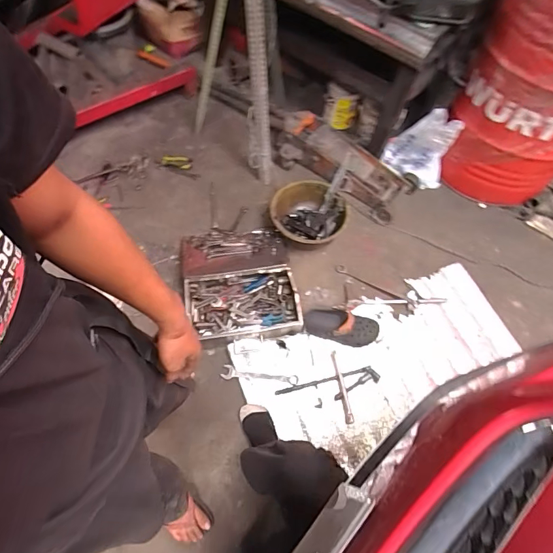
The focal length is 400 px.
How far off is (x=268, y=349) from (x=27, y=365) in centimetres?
119.0

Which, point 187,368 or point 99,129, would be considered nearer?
point 187,368

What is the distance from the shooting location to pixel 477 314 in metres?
1.569

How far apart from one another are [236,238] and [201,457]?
0.805 m

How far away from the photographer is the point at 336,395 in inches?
54.98

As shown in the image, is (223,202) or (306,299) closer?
(306,299)

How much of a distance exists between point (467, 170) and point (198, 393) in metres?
1.501

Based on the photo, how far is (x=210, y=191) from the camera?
5.863ft

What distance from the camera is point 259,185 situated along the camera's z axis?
182.6 centimetres

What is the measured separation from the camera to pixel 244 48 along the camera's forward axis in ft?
6.792

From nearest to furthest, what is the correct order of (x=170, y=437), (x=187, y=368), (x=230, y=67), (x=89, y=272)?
(x=89, y=272) < (x=187, y=368) < (x=170, y=437) < (x=230, y=67)

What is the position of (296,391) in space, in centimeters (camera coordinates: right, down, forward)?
(6.8, 39.3, 139.5)

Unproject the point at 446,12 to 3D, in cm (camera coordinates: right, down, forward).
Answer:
(61.1, -95.1, 142.5)

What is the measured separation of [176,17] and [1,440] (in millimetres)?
2464

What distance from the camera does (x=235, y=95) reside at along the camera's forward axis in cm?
202.6

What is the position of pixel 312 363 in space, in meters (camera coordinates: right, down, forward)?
(0.128, 0.308, 1.446)

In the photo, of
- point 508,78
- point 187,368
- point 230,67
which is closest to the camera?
point 187,368

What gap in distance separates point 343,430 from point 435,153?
1238mm

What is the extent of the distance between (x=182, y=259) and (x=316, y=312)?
566 mm

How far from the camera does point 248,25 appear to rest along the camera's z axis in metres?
1.359

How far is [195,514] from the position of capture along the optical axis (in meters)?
1.181

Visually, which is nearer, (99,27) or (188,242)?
(188,242)

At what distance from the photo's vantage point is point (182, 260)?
1.584 m
